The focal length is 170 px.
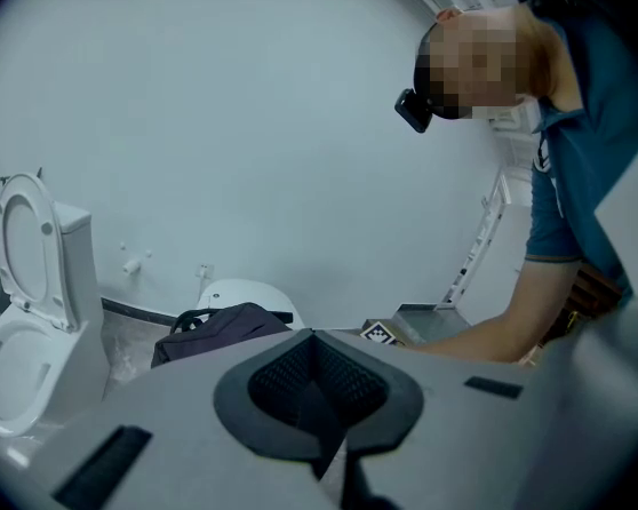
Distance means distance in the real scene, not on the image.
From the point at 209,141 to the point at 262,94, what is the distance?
29.5cm

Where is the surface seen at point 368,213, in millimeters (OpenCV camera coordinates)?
(296, -245, 987)

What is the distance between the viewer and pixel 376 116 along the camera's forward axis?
742 mm

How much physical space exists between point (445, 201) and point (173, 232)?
186.3 centimetres

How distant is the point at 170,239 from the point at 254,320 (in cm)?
61.9

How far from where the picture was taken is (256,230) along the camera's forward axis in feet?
2.569

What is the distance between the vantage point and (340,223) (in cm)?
94.3

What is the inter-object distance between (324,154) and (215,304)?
77.6cm

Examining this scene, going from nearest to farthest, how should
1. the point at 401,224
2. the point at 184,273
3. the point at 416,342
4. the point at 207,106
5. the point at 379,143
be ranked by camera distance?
the point at 207,106 < the point at 184,273 < the point at 379,143 < the point at 401,224 < the point at 416,342

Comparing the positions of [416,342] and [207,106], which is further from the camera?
[416,342]

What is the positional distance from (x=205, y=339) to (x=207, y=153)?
26.68 inches

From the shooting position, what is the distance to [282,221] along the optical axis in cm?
81.5

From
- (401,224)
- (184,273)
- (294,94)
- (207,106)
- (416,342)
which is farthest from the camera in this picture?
(416,342)

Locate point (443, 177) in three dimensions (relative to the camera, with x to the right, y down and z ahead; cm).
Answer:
(97.8, -58.9, 112.4)

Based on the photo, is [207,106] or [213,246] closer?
[207,106]

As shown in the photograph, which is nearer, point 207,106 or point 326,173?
point 207,106

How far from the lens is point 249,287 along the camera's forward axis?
0.672 meters

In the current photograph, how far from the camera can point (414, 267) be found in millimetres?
1407

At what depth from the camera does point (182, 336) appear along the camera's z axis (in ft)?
0.908

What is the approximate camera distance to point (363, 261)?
1.134 m

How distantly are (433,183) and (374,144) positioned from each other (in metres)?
0.635

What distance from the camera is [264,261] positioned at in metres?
0.871

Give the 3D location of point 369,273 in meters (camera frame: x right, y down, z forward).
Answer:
(0.364, 0.136, 1.214)
